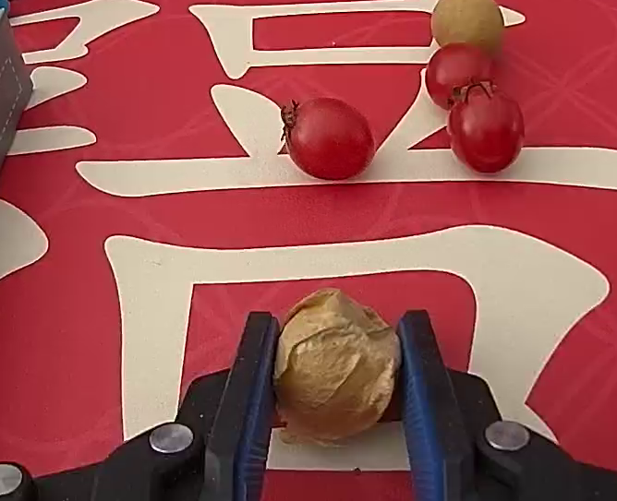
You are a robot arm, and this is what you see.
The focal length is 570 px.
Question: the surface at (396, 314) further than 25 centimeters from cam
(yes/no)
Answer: no

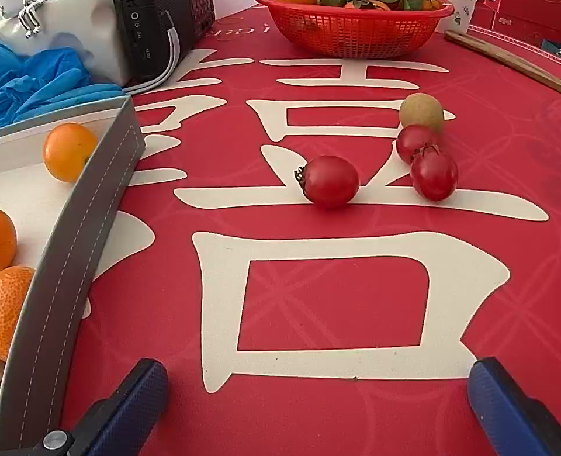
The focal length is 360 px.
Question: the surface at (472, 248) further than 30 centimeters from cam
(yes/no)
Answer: no

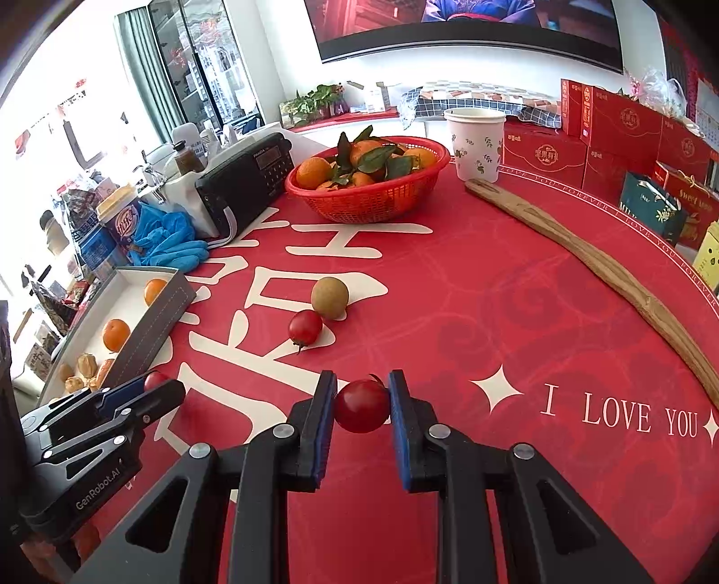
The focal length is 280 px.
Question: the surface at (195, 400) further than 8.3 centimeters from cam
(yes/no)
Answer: yes

